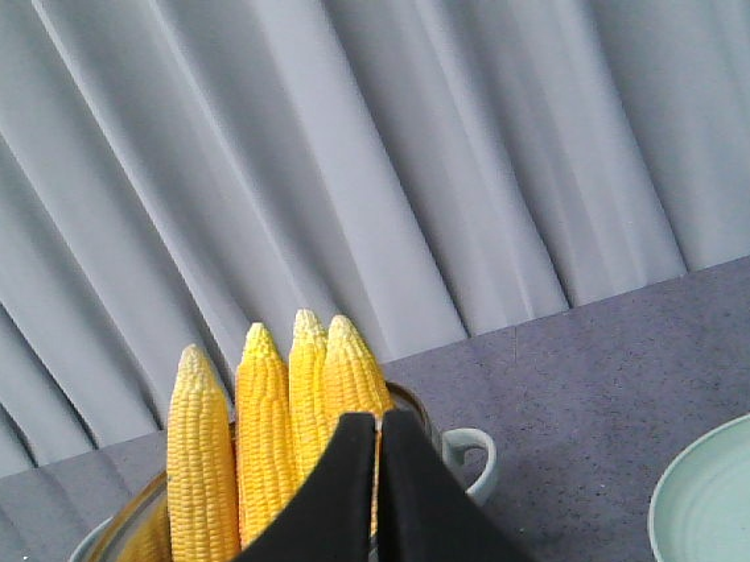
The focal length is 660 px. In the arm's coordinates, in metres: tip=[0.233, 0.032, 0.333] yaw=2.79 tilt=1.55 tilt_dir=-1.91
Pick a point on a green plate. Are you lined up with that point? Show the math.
Green plate: pixel (726, 501)
Where the gripper would land if it went straight down: below the image
Error right in the image ~ 0.116 m
Error up in the image ~ 0.229 m
Image right, in the arm's axes = (cos(yaw), sin(yaw)) = (cos(2.79), sin(2.79)) = (-0.939, 0.344)
Image up, in the arm's axes = (-sin(yaw), cos(yaw)) = (-0.344, -0.939)
Move = error right * image right + error up * image up = 0.116 * (-0.939, 0.344) + 0.229 * (-0.344, -0.939) = (-0.188, -0.175) m
New position = tip + move = (0.233, 0.032) + (-0.188, -0.175) = (0.045, -0.143) m
Distance to move = sqrt((-0.188)**2 + (-0.175)**2) = 0.257 m
Lined up (within 0.02 m)? 0.257 >= 0.02, so no
